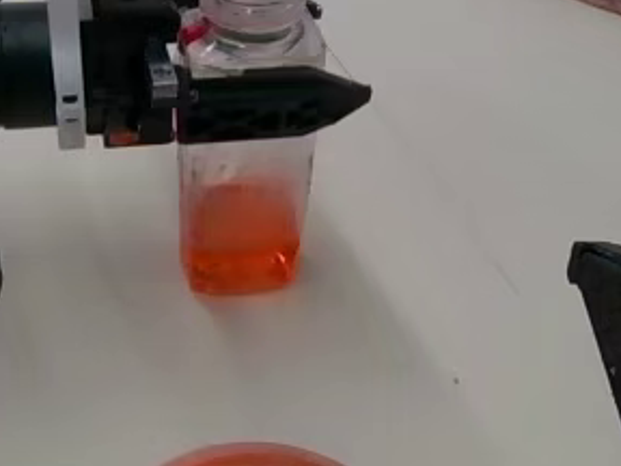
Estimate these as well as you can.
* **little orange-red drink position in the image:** (238, 244)
